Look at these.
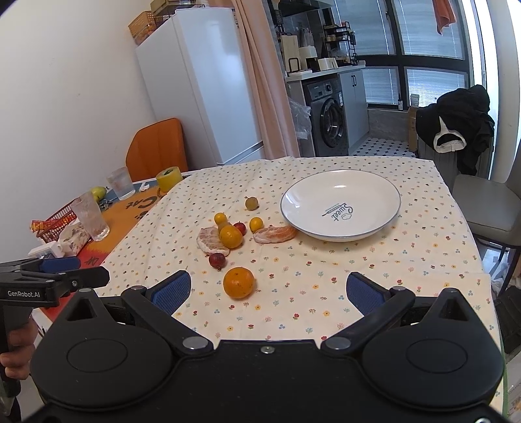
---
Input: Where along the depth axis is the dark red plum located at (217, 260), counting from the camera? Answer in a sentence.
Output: From where the picture was taken, the dark red plum located at (217, 260) is about 14.3 inches away.
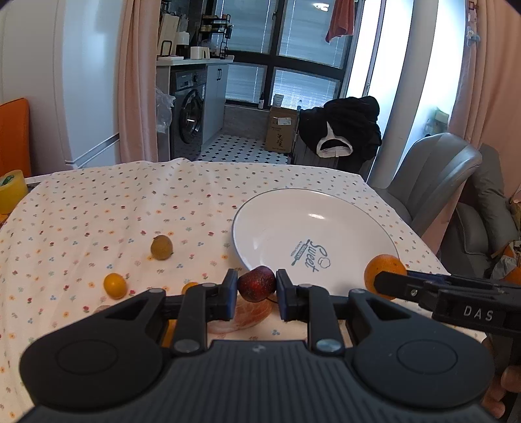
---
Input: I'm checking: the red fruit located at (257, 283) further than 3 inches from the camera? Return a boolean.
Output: true
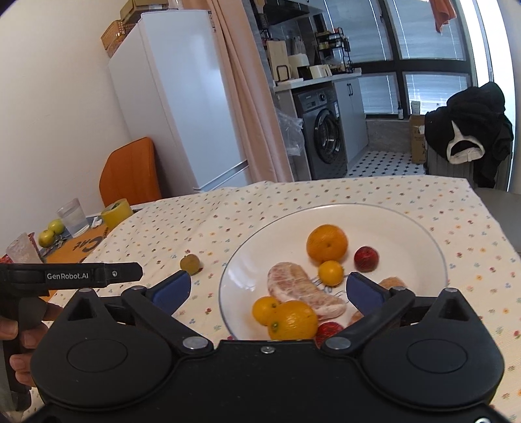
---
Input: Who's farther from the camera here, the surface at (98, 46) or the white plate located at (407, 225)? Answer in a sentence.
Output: Out of the surface at (98, 46) and the white plate located at (407, 225), the one further from the camera is the surface at (98, 46).
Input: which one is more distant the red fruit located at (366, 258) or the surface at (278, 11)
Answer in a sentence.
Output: Of the red fruit located at (366, 258) and the surface at (278, 11), the more distant from the viewpoint is the surface at (278, 11).
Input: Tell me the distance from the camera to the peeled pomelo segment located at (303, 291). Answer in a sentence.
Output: The distance between the camera and the peeled pomelo segment located at (303, 291) comes out to 8.1 inches.
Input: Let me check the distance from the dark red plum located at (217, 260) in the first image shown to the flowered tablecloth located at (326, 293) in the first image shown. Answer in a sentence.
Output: Taking depth into account, the dark red plum located at (217, 260) in the first image shown and the flowered tablecloth located at (326, 293) in the first image shown are 6.7 inches apart.
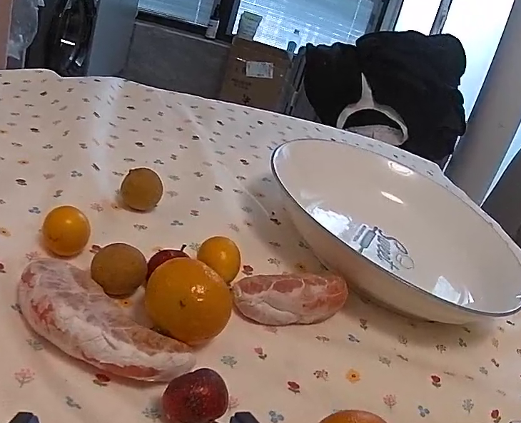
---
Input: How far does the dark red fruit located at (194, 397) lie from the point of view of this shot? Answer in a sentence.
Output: The range from the camera to the dark red fruit located at (194, 397) is 7.3 inches.
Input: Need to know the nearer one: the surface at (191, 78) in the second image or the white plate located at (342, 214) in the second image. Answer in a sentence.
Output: In the depth comparison of the surface at (191, 78) in the second image and the white plate located at (342, 214) in the second image, the closer one is the white plate located at (342, 214) in the second image.
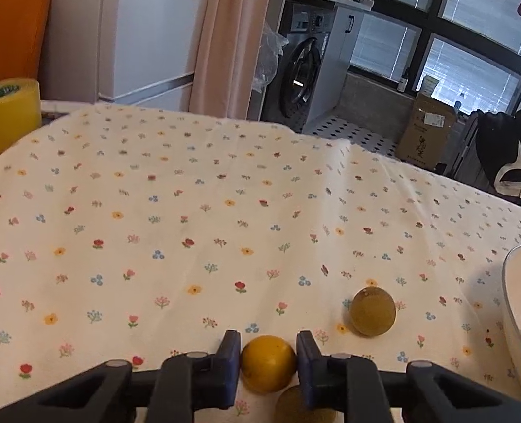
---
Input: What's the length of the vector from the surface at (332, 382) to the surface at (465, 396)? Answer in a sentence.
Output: The real-world distance between the surface at (332, 382) and the surface at (465, 396) is approximately 1.5 inches.
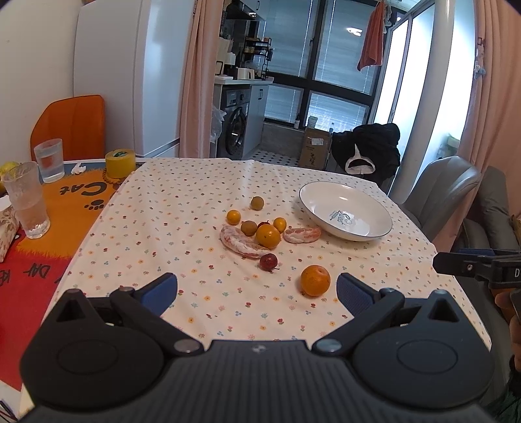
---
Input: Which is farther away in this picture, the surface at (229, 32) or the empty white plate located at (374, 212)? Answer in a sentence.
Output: From the camera's viewpoint, the farther of the surface at (229, 32) and the empty white plate located at (374, 212) is the surface at (229, 32).
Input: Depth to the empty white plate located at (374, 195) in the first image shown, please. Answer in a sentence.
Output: Looking through the camera, the empty white plate located at (374, 195) in the first image shown is about 16.2 inches away.
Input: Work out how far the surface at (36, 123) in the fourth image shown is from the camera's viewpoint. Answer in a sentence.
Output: The estimated depth of the surface at (36, 123) in the fourth image shown from the camera is 15.1 inches.
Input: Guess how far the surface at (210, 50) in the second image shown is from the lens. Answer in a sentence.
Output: The estimated depth of the surface at (210, 50) in the second image shown from the camera is 79.9 inches.
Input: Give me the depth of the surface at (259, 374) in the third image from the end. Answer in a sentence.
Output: Seen from the camera, the surface at (259, 374) in the third image from the end lies at a depth of 9.3 inches.
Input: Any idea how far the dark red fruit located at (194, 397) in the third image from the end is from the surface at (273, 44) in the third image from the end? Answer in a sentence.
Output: Measured in 3D, the distance from the dark red fruit located at (194, 397) in the third image from the end to the surface at (273, 44) in the third image from the end is 109.9 inches.
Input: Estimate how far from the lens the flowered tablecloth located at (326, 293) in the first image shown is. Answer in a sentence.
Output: The flowered tablecloth located at (326, 293) in the first image shown has a depth from the camera of 11.5 inches.
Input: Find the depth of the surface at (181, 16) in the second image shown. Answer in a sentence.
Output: From where the picture was taken, the surface at (181, 16) in the second image shown is about 68.6 inches away.
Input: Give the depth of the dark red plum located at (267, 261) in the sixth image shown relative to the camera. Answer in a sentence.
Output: From where the picture was taken, the dark red plum located at (267, 261) in the sixth image shown is about 13.3 inches away.
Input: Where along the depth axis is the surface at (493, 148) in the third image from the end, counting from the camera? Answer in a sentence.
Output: The surface at (493, 148) in the third image from the end lies at roughly 52.2 inches from the camera.
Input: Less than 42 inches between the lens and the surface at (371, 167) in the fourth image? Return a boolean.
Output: true
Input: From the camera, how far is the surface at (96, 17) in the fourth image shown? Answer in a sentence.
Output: In camera coordinates, the surface at (96, 17) in the fourth image shown has a depth of 78.9 inches.
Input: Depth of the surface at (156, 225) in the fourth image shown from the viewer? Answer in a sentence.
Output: The estimated depth of the surface at (156, 225) in the fourth image shown from the camera is 12.3 inches.
